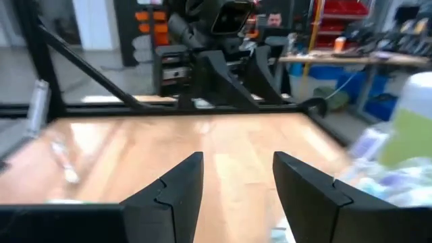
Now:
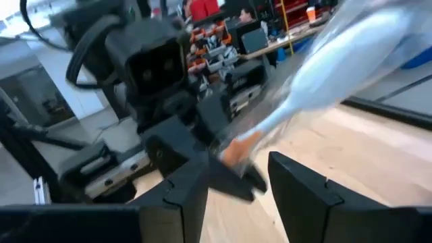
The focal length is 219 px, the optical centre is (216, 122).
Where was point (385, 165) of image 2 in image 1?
hidden
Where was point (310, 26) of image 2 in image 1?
[332, 55]
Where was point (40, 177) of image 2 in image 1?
[43, 82]
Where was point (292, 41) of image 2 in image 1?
[311, 62]
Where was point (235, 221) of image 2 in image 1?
hidden
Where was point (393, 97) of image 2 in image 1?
hidden
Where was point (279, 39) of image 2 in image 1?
[299, 54]
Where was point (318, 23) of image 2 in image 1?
[340, 55]
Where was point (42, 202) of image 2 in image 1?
[39, 101]
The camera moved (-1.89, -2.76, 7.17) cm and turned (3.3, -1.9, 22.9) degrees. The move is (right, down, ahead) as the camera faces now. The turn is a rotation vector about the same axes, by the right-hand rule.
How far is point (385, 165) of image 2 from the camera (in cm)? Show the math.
In image 1: hidden, so can't triangulate
Depth by eye ≈ 32.5 cm
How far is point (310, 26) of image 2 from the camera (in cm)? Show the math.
In image 1: (332, 55)
Lens distortion: small
Corrected for the turn = (332, 55) rotated by (-3.3, 1.9, -22.9) degrees = (306, 27)
Disparity in x = 306 - 310 = -4 px, too small to triangulate
Depth by eye ≈ 230.3 cm
